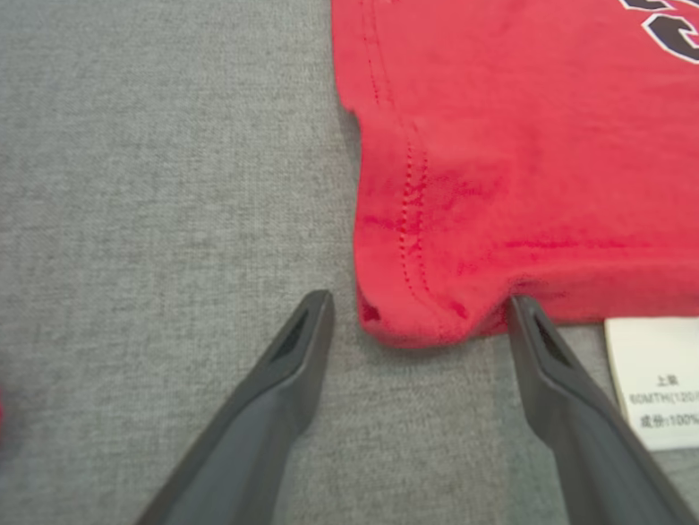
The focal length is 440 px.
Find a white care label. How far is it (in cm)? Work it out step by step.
Position in the image: (669, 380)
Edges: (659, 317), (675, 449)
Size in the image = √((675 - 659)² + (449 - 317)²) = 133 px
Actual size ≈ 3.2 cm
Depth = focal length · actual size / size in the image = 440 · 3.2 / 133 = 10.6 cm
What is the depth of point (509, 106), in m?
0.15
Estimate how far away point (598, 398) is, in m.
0.07
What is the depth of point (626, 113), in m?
0.15
